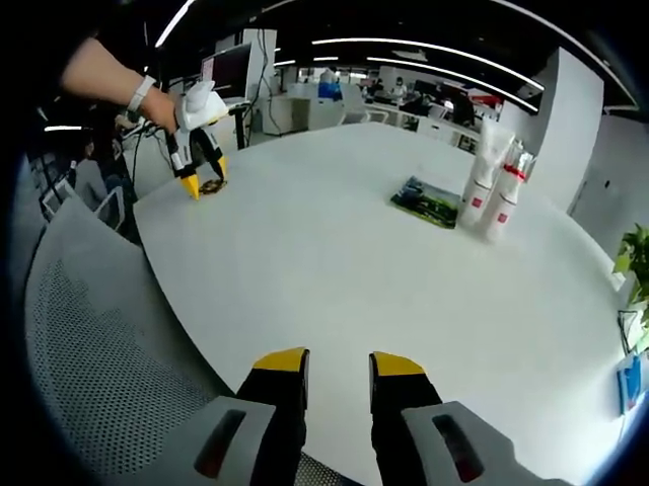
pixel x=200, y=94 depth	18.8 centimetres
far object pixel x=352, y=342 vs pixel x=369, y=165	pixel x=369, y=165
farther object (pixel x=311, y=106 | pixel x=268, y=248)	pixel x=311, y=106
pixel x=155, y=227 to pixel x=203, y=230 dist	11.2 centimetres
